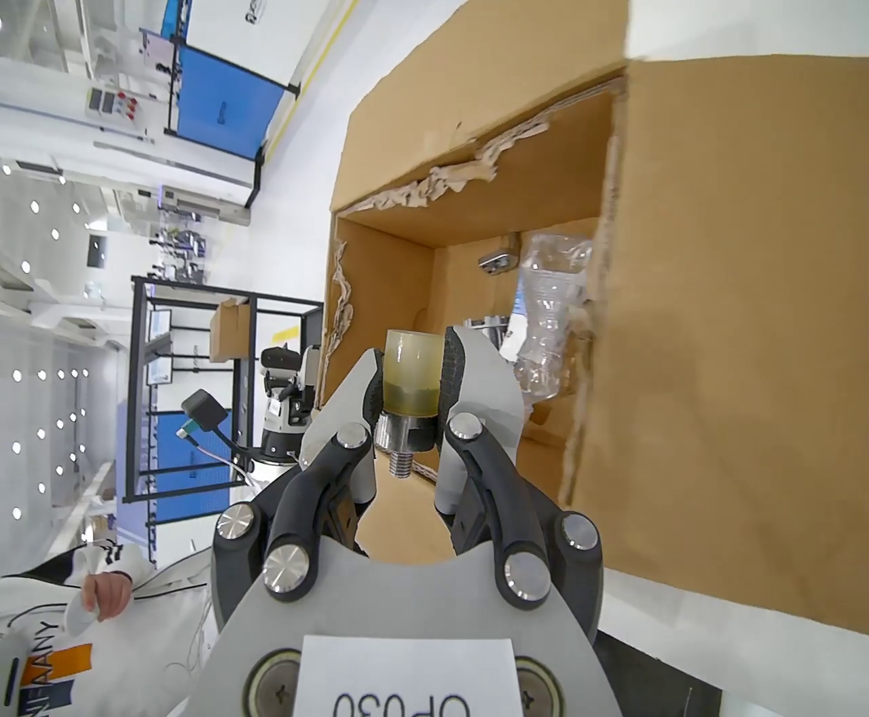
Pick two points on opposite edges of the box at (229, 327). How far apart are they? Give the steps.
True size ≈ 22.8 cm
Edge pixels: (229, 359), (230, 299)
Apparent size = sqrt((230 - 229)^2 + (359 - 299)^2) = 60 px
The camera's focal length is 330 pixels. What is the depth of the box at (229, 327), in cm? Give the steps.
Depth = focal length * true size / apparent size = 330 * 22.8 / 60 = 125.4 cm
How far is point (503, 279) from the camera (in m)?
0.369
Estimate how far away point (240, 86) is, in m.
3.164
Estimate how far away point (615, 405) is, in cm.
14.2
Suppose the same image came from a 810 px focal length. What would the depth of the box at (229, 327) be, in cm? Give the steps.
Depth = focal length * true size / apparent size = 810 * 22.8 / 60 = 307.8 cm
